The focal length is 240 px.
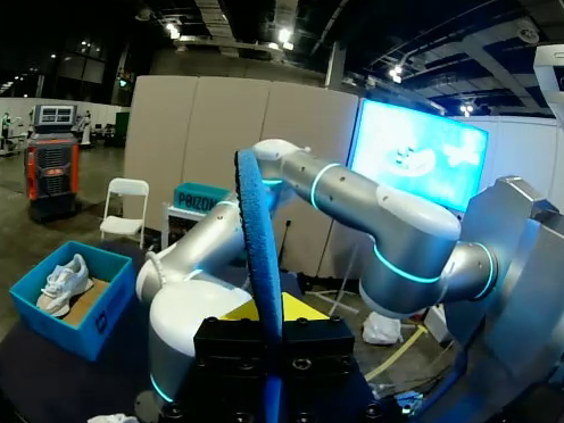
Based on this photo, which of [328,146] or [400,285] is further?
[328,146]

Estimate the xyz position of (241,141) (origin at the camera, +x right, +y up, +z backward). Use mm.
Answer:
(-377, 654, -2165)

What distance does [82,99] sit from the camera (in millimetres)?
4219

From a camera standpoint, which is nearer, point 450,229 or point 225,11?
point 450,229

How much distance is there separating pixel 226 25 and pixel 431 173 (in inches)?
216.29

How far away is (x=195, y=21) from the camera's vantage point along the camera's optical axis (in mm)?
4323

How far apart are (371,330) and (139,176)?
275.5 cm

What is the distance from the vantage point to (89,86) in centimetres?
424.9

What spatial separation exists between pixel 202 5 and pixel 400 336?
249.29 inches

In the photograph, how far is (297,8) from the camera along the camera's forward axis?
3.577 m

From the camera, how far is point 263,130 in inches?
83.19

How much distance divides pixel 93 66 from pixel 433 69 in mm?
8598

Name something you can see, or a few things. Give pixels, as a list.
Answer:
- insole (258,255)

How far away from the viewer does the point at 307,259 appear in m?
2.344

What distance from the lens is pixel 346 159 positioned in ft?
6.751

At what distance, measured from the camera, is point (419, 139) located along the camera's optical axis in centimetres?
154.2

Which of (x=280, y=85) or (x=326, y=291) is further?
(x=326, y=291)

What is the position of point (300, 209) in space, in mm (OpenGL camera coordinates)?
(174, 15, -2225)
